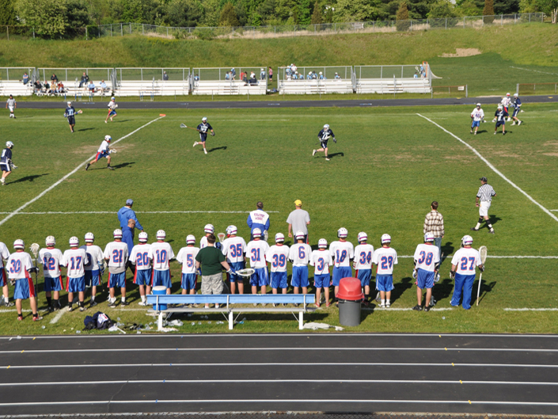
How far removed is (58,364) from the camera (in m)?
10.8

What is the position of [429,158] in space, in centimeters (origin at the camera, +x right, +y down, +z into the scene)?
(818, -280, 2896)

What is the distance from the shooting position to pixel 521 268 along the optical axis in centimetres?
1618

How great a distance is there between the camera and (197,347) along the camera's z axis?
38.1 ft

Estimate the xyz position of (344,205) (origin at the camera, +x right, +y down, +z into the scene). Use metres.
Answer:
(2.75, -0.17, 22.28)

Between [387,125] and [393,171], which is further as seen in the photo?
[387,125]

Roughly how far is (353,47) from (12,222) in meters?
65.7

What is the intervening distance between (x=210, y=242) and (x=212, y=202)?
9829 millimetres

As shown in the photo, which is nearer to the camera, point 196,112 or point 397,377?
point 397,377

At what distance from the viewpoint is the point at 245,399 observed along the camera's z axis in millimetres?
9638

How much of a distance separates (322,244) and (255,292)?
2234 mm

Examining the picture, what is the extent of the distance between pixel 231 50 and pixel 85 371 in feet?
236

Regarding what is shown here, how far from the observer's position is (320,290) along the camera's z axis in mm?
13951

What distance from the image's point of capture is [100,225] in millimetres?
20012

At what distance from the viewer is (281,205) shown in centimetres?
2230

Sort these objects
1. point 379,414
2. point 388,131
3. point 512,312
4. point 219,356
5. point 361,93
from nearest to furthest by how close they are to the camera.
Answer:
point 379,414
point 219,356
point 512,312
point 388,131
point 361,93

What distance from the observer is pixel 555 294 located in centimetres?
1439

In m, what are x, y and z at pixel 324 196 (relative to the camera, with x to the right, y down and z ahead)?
(1.99, -0.56, 23.40)

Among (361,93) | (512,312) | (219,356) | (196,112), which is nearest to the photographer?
(219,356)

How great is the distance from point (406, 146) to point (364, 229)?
13.1 meters

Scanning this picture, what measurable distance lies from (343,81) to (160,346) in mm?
46343

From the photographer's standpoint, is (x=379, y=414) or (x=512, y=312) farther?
(x=512, y=312)

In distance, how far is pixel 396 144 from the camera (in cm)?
3172
